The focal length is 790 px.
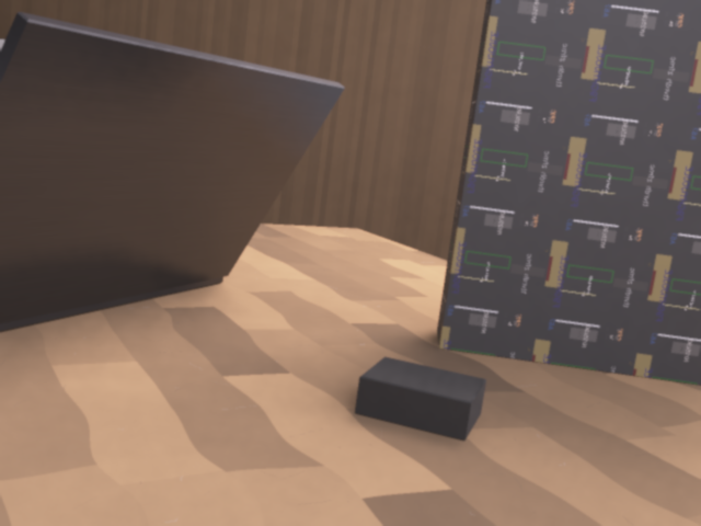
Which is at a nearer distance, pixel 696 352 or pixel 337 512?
pixel 337 512

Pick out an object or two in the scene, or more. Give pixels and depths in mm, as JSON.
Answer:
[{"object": "box", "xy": [421, 398], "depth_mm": 433}]

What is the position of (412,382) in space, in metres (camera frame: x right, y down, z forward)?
(0.035, 0.067, 0.443)

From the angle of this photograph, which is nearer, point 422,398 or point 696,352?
point 422,398

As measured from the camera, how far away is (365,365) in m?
0.541

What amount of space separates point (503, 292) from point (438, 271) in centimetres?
35.1

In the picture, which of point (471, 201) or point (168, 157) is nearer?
point (168, 157)

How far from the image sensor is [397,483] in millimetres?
368

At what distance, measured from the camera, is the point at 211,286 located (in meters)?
0.715

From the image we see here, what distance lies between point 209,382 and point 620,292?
0.312m

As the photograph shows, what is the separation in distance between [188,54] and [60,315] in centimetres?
20.8

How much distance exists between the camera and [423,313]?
71.5 centimetres

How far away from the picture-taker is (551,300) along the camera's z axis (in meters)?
0.593

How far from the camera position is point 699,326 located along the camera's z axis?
58.9 cm

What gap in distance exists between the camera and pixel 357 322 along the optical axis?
0.653 meters

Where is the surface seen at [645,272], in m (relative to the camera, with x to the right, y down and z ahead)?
(0.218, 0.007, 0.585)

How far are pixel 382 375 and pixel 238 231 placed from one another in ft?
0.918

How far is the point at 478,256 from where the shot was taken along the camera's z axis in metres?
0.591
